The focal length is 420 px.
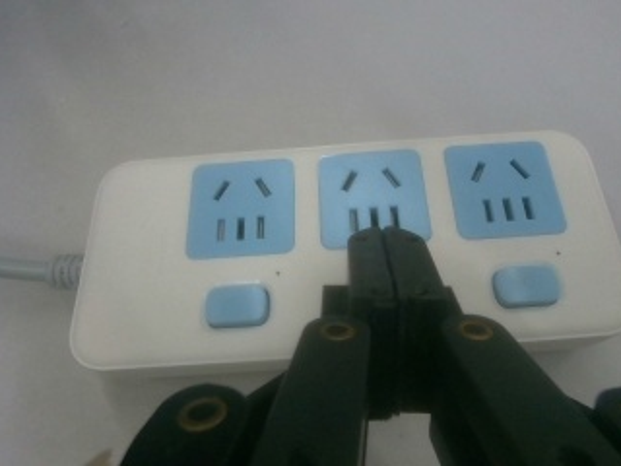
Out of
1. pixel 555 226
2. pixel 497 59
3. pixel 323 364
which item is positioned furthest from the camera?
pixel 497 59

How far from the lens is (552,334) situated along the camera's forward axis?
0.367 feet

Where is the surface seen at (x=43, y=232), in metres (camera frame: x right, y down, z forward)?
(-0.107, 0.000, 0.178)

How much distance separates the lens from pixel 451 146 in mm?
139

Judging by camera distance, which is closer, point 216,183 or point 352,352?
point 352,352

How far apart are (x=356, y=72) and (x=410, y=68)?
2.5cm

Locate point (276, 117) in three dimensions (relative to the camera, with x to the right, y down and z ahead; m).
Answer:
(-0.015, -0.051, 0.189)

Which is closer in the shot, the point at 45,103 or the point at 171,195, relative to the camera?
the point at 171,195

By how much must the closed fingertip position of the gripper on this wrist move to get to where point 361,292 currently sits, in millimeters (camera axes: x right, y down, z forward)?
(-9, 4, -34)

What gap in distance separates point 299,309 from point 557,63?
0.547ft

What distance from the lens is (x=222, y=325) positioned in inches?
4.80

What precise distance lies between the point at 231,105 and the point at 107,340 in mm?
114

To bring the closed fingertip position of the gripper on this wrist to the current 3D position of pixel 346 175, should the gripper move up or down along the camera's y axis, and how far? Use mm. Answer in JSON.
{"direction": "up", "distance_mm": 25}

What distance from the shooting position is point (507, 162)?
0.134 metres

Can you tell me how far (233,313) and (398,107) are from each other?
11.7cm

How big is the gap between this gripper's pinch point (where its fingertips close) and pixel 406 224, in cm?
2.3

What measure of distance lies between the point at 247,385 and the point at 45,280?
3.10 inches

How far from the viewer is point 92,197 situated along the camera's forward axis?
7.17 inches

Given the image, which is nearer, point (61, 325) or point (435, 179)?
point (435, 179)

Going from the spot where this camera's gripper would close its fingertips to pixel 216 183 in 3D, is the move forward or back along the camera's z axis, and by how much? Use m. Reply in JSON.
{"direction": "forward", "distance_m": 0.031}

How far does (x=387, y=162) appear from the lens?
138 mm

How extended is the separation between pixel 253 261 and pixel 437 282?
66 mm

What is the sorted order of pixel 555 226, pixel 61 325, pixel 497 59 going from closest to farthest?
pixel 555 226 → pixel 61 325 → pixel 497 59

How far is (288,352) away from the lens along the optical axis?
4.65 inches

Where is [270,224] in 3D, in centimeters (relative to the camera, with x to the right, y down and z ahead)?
(-1.2, -0.3, 13.4)

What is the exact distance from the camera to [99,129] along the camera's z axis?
0.643 ft

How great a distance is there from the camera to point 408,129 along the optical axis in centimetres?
17.9
